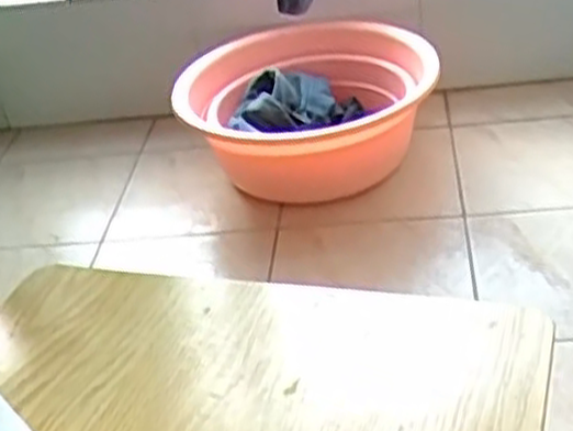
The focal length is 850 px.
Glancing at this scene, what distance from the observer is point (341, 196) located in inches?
56.05

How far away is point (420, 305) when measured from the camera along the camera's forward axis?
573mm

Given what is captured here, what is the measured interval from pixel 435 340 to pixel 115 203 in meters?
1.067

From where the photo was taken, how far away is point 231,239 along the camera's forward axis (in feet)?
4.528

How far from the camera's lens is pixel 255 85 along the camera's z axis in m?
1.531

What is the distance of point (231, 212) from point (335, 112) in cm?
27.0

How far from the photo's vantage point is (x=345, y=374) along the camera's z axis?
0.525 metres

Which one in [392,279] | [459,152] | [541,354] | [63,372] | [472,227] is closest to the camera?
[541,354]

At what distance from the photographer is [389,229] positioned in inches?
52.79

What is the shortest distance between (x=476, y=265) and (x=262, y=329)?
745 mm

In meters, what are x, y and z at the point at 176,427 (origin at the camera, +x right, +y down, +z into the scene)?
(-0.066, 0.126, 0.509)

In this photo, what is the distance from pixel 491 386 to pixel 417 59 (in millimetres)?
1095

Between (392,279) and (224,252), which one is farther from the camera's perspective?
(224,252)

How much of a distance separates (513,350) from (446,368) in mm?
44

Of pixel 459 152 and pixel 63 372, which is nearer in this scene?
pixel 63 372

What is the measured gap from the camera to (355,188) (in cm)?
141.4

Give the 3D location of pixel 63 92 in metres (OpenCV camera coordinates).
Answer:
(-0.466, -0.255, 1.808)

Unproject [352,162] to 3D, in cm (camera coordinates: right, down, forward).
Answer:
(10.6, -8.4, 135.7)

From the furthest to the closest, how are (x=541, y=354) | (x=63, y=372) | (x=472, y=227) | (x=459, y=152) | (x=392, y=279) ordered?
(x=459, y=152), (x=472, y=227), (x=392, y=279), (x=63, y=372), (x=541, y=354)

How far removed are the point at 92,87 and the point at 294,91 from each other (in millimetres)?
498

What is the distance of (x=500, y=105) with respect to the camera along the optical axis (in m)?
1.674

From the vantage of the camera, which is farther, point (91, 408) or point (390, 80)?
point (390, 80)

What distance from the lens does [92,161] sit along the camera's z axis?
168.4 centimetres
